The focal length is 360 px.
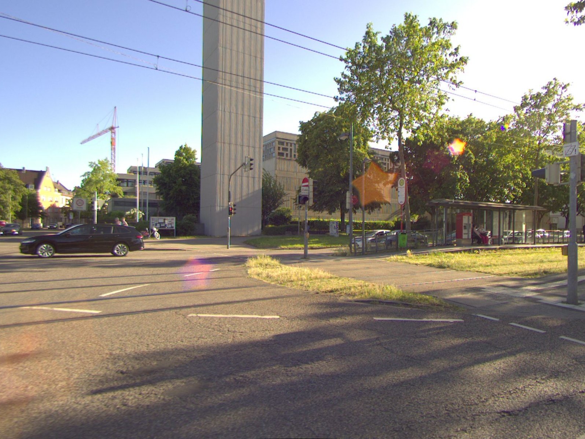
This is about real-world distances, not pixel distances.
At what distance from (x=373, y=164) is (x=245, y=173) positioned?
61.7 feet

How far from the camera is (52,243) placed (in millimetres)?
15573

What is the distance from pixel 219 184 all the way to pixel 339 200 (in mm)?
18495

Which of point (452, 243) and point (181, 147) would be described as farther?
point (181, 147)

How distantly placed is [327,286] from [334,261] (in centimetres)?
468

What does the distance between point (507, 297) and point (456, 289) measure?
0.97 m

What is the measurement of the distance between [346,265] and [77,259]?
9.66 m

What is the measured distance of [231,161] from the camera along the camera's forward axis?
3624 centimetres

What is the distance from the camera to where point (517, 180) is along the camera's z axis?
160ft

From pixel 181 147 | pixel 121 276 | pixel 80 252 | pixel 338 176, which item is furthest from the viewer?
pixel 181 147

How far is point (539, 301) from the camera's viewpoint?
669 centimetres

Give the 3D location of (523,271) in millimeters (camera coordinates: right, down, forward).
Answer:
(6838, 1466, 10463)

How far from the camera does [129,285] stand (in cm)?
787

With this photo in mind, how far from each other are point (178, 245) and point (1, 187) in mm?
63828

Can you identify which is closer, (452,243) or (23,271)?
(23,271)

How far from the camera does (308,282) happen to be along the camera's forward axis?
8.18 meters

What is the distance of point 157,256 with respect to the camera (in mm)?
14866

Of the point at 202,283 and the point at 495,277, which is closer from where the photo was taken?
the point at 202,283

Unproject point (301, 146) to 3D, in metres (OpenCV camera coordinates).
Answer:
(1.15, -9.48, 48.71)

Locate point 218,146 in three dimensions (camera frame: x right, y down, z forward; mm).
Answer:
(-7290, -6884, 35519)

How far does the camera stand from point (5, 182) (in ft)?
224

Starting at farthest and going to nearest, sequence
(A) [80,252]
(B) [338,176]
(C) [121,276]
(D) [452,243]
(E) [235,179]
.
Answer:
1. (B) [338,176]
2. (E) [235,179]
3. (D) [452,243]
4. (A) [80,252]
5. (C) [121,276]

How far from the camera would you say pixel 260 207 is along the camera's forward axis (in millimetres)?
42719
